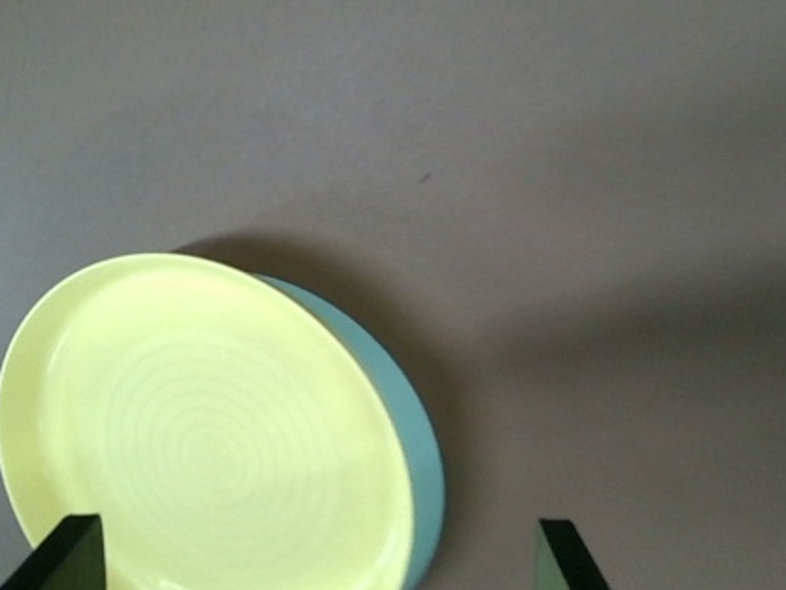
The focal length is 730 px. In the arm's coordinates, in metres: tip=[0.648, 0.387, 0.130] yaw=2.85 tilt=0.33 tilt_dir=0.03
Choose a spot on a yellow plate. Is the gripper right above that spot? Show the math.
Yellow plate: at (205, 458)
Where the gripper would land: (448, 357)
Offset right in the image ≈ -0.093 m
Offset up in the image ≈ -0.044 m
Image right, in the arm's axes = (cos(yaw), sin(yaw)) = (cos(2.85), sin(2.85)) = (-0.958, 0.287)
Image up, in the arm's axes = (-sin(yaw), cos(yaw)) = (-0.287, -0.958)
Move = offset right × image right + offset up × image up = -0.093 × (-0.958, 0.287) + (-0.044) × (-0.287, -0.958) = (0.102, 0.015) m
Target = tip + move = (0.648, 0.387) + (0.102, 0.015) = (0.750, 0.402) m
Distance to move = √(0.102² + 0.015²) = 0.103 m
Lined up (within 0.02 m)? 0.103 ≥ 0.02, so no
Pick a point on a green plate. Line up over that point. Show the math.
Green plate: at (422, 454)
Where the gripper would land: (448, 357)
Offset right in the image ≈ -0.006 m
Offset up in the image ≈ -0.035 m
Image right, in the arm's axes = (cos(yaw), sin(yaw)) = (cos(2.85), sin(2.85)) = (-0.958, 0.287)
Image up, in the arm's axes = (-sin(yaw), cos(yaw)) = (-0.287, -0.958)
Move = offset right × image right + offset up × image up = -0.006 × (-0.958, 0.287) + (-0.035) × (-0.287, -0.958) = (0.016, 0.032) m
Target = tip + move = (0.648, 0.387) + (0.016, 0.032) = (0.664, 0.419) m
Distance to move = √(0.016² + 0.032²) = 0.036 m
Lined up before the move (within 0.02 m)? 0.036 ≥ 0.02, so no
